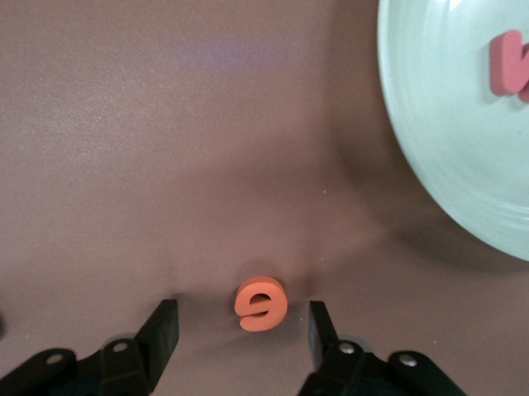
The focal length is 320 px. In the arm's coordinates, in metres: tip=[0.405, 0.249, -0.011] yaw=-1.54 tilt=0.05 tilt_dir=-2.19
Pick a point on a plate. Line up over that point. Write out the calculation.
Plate: pixel (461, 134)
Spot straight below the gripper: (245, 315)
Gap right in the image: about 0.100 m
Gap up in the image: about 0.090 m
Image right, in the arm's axes = (cos(yaw), sin(yaw)) = (cos(-1.54), sin(-1.54)) = (0.031, -1.000)
Image up, in the arm's axes = (-sin(yaw), cos(yaw)) = (1.000, 0.031)
Move = gap right * image right + gap up * image up = 0.100 * (0.031, -1.000) + 0.090 * (1.000, 0.031) = (0.093, -0.097) m
New position = tip + move = (0.405, 0.249) + (0.093, -0.097) = (0.498, 0.152) m
Distance to move = sqrt(0.093^2 + (-0.097)^2) = 0.134 m
Lined up before the move (within 0.02 m)? 0.134 >= 0.02, so no
